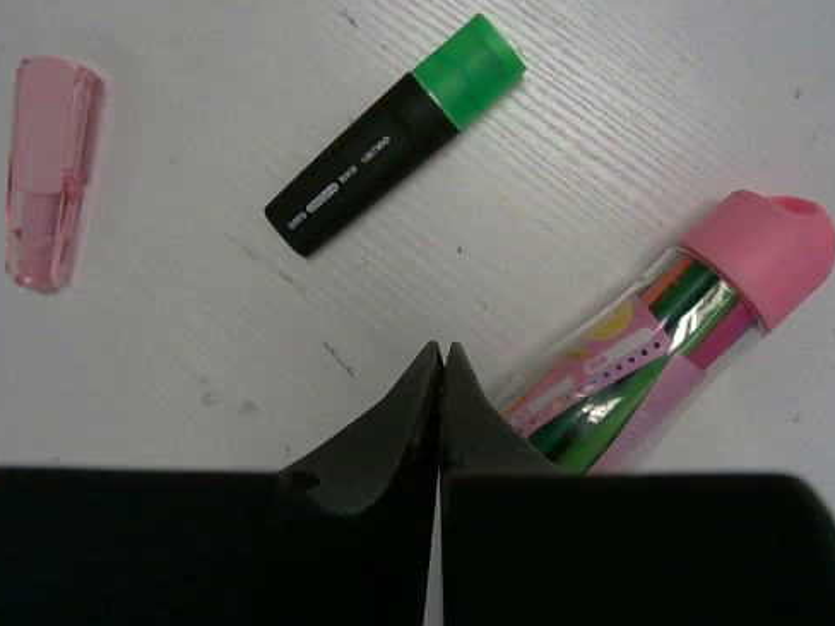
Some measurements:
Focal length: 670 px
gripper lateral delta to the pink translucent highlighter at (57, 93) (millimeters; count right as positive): -143
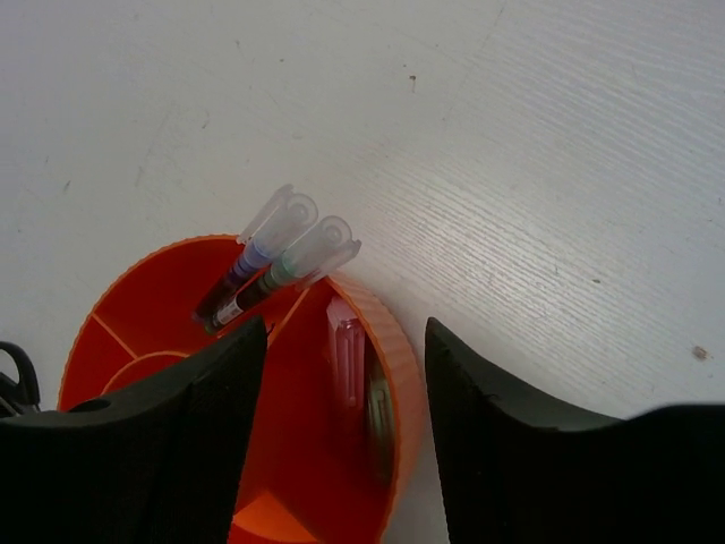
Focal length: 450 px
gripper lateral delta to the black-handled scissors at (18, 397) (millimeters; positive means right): -236
